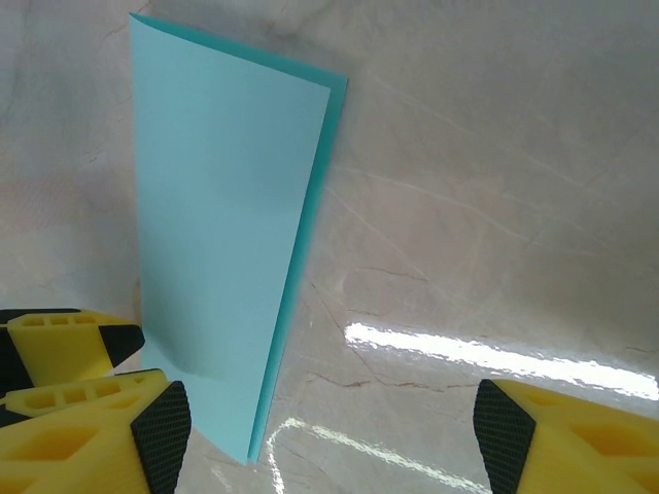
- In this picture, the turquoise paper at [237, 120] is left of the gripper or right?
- Left!
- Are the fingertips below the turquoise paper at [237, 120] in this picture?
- Yes
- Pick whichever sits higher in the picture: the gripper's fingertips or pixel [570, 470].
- The gripper's fingertips
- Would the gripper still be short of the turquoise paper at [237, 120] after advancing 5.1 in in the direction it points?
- No
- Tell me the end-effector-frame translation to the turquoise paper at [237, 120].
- Left by 1.3 in, up by 1.9 in, forward by 3.3 in
